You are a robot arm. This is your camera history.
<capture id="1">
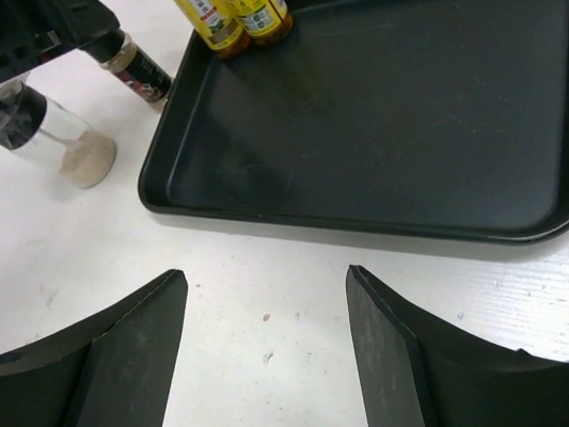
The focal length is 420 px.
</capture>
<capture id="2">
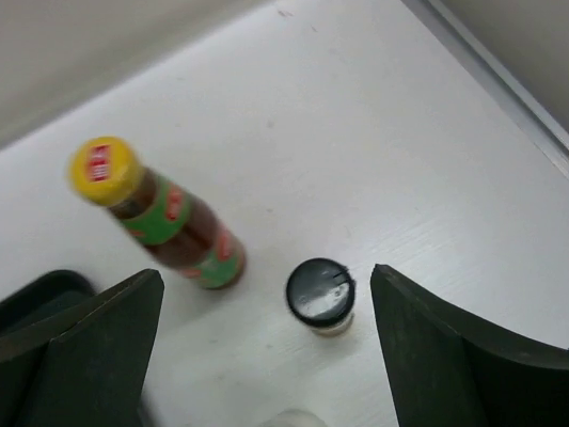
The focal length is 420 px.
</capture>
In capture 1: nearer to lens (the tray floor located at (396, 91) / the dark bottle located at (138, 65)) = tray floor
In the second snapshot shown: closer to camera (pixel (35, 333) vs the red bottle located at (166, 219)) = pixel (35, 333)
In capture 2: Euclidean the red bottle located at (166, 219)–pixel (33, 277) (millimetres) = 242
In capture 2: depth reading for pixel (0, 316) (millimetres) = 365
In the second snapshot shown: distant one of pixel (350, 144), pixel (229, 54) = pixel (229, 54)
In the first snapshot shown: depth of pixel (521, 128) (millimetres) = 270
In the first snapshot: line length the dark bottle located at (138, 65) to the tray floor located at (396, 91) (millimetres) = 240
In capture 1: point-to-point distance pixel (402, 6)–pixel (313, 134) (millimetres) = 133
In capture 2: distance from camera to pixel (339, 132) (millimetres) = 404
